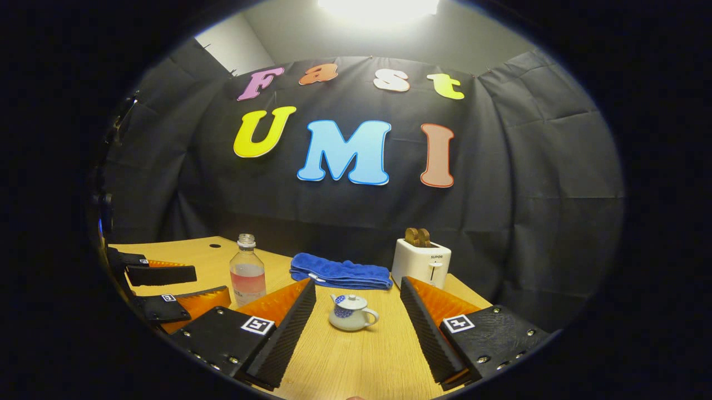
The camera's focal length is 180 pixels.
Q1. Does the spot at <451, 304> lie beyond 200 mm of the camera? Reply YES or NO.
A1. NO

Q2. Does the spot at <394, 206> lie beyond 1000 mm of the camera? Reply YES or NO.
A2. NO

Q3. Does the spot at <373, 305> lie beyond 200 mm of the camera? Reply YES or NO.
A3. YES

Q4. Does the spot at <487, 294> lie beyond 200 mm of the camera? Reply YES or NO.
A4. YES

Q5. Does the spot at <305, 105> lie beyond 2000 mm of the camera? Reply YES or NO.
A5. NO

